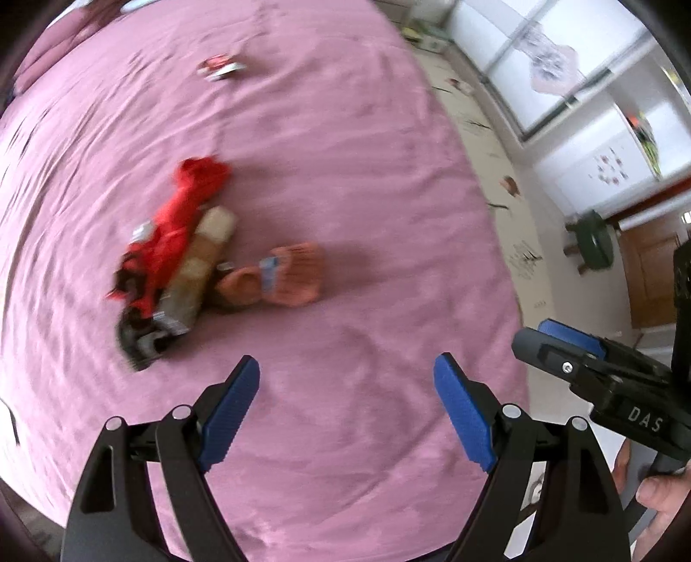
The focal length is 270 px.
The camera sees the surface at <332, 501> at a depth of 8 in.
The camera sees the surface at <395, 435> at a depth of 10 in.
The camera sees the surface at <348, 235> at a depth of 11 in.
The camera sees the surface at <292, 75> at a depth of 12 in.
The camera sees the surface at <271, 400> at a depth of 9 in.
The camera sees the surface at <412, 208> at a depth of 12 in.
